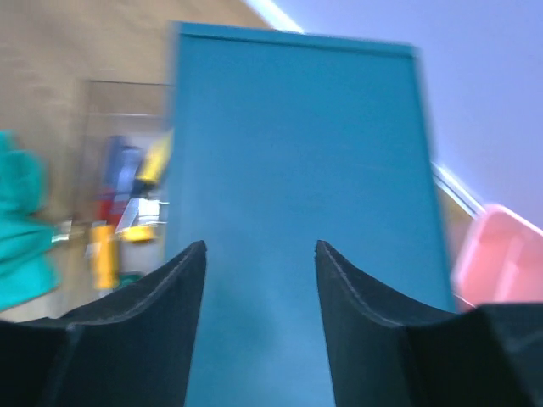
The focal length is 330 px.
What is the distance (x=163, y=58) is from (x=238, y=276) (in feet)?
1.184

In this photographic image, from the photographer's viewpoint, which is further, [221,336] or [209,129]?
[209,129]

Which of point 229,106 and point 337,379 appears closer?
point 337,379

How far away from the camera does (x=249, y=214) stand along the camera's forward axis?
0.254 meters

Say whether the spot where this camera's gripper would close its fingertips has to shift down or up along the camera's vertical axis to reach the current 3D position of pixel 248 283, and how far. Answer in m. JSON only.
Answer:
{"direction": "down", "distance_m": 0.037}

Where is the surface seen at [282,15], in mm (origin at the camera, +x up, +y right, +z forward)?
(290, 14, 505)

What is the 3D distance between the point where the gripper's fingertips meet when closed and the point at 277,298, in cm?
10.4

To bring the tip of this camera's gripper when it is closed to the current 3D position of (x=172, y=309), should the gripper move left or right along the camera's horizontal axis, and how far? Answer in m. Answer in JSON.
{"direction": "left", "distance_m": 0.024}

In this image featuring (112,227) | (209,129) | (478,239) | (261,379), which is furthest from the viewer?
(478,239)

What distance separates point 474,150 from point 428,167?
0.629ft

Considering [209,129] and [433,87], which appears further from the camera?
[433,87]

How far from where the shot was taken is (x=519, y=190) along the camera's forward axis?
1.379 feet

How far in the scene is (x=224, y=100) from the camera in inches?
10.82

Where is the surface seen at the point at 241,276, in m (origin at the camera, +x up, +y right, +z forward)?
(-0.052, -0.023, 0.240)

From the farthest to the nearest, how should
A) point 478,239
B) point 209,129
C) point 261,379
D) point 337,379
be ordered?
point 478,239, point 209,129, point 261,379, point 337,379

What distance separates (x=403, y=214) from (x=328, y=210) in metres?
0.064

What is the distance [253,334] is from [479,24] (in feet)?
1.175

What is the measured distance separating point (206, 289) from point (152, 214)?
0.633 ft

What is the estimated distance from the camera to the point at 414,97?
1.005 feet

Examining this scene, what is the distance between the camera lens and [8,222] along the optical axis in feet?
1.071

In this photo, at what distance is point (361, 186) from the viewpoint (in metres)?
0.276

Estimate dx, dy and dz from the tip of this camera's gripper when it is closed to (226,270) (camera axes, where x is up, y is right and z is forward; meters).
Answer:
(-0.027, -0.028, 0.090)

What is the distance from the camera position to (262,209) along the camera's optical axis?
0.842ft

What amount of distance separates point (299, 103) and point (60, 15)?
1.297 feet

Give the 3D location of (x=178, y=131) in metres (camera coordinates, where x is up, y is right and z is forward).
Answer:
(0.058, -0.075, 0.261)

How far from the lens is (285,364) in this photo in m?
0.229

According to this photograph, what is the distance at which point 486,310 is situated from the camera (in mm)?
36
